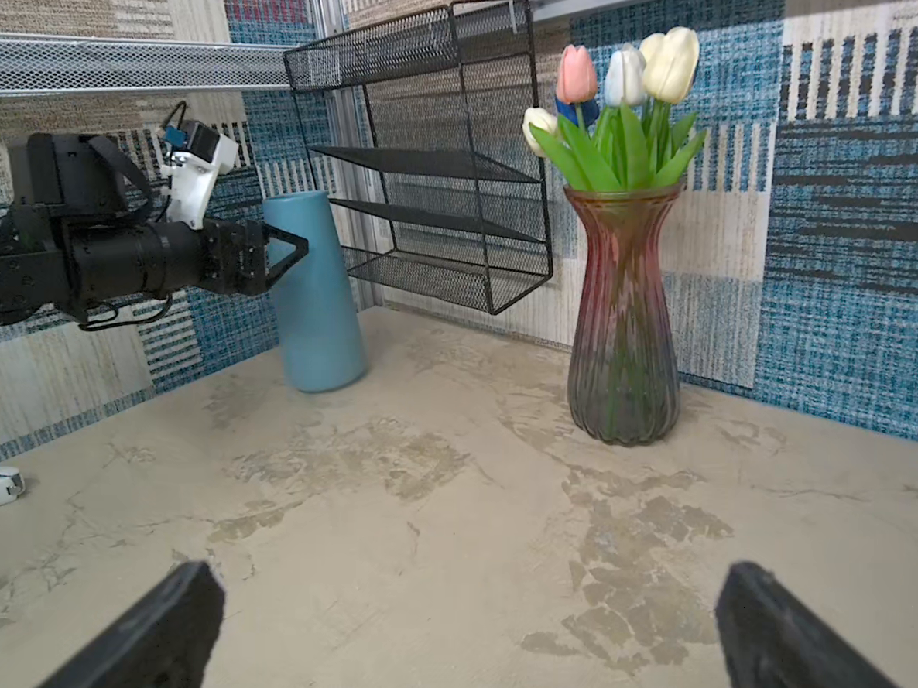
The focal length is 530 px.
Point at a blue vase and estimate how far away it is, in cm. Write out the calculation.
Position in the image: (325, 362)
Opposite edges: (290, 194), (330, 390)
Apparent size = √((330 − 290)² + (390 − 194)²) = 200 px
True size ≈ 21.6 cm
Distance from the camera = focal length × true size / apparent size = 530 × 21.6 / 200 = 57.2 cm
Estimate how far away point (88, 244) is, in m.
0.41
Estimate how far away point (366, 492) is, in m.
0.45
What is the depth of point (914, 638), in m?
0.29
